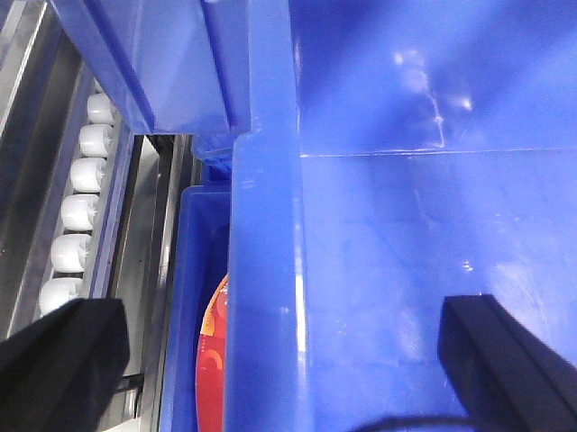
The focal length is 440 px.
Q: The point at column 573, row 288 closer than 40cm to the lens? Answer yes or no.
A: yes
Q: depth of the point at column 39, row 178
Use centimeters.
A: 41.9
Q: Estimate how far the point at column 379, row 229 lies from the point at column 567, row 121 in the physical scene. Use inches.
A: 5.8
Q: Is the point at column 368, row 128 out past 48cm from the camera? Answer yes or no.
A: no
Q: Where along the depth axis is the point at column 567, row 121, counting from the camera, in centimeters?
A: 30.7
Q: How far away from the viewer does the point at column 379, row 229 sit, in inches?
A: 12.2
